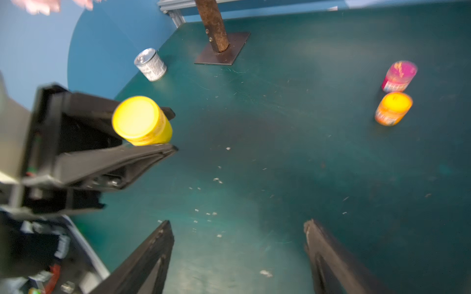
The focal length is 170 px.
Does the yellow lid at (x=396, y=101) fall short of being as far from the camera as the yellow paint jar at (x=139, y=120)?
No
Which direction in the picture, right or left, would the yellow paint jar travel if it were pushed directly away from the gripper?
Left
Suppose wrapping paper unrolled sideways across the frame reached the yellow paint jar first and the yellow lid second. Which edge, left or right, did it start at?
Left
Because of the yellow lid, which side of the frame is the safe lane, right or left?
Left
